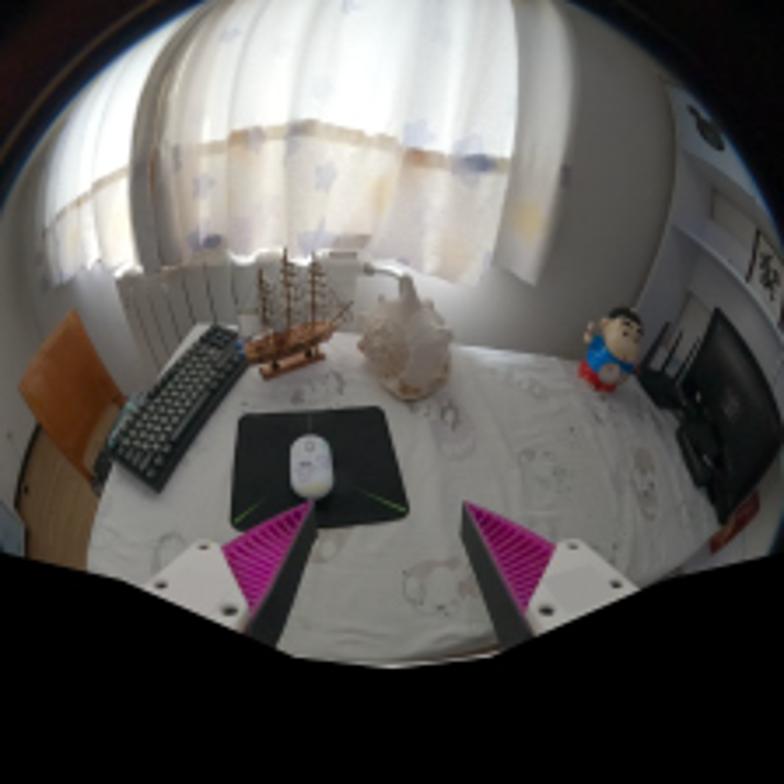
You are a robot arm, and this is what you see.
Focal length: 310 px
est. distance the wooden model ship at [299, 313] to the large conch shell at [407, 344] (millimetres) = 200
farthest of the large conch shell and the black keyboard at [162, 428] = large conch shell
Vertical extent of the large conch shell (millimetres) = 153
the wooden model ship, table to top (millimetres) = 193
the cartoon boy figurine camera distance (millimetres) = 564
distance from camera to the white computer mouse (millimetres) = 403
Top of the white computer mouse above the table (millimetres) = 38
